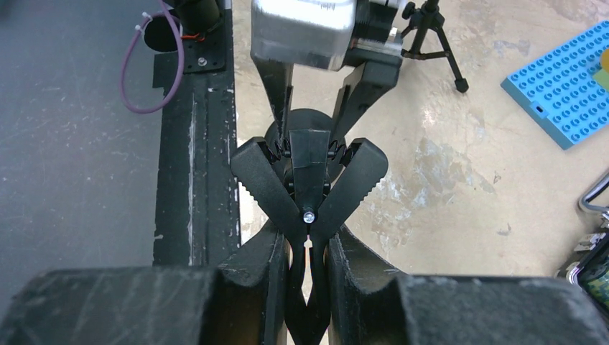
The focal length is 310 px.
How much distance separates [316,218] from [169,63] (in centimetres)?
49.4

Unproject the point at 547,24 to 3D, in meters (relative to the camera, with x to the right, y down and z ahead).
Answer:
(0.380, -0.243, 0.494)

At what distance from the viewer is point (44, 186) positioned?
0.437m

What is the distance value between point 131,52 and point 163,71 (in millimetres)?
75

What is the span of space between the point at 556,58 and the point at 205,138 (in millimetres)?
526

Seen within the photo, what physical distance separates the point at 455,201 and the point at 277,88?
0.300 m

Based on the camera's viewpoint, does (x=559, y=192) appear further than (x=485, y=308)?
Yes

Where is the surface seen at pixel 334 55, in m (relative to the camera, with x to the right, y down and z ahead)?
(0.010, -0.052, 0.134)

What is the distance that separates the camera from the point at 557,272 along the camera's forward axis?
0.369m

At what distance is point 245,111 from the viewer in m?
0.470

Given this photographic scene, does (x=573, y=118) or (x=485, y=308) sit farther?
(x=573, y=118)

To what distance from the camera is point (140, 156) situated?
446mm

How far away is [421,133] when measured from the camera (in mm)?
442

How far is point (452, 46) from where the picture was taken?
1.606 ft

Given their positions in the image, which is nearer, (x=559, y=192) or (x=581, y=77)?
(x=559, y=192)

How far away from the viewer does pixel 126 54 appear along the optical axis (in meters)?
0.509

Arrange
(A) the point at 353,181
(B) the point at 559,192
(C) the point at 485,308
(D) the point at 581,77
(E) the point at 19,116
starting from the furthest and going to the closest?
(E) the point at 19,116 → (D) the point at 581,77 → (B) the point at 559,192 → (A) the point at 353,181 → (C) the point at 485,308

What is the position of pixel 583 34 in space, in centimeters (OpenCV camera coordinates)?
(40.5, -21.0, 45.7)

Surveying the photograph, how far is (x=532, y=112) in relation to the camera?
1.426 feet

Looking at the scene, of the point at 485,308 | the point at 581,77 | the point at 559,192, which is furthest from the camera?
the point at 581,77

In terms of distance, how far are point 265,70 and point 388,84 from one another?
7.7 centimetres

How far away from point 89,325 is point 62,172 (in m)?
0.528

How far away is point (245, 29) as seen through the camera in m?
0.524
